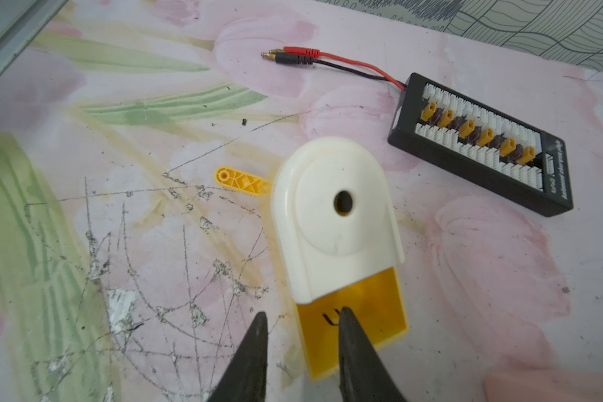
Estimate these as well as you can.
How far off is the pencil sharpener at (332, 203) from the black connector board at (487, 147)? 182 mm.
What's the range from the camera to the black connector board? 199 mm.
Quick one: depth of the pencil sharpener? 86 mm.
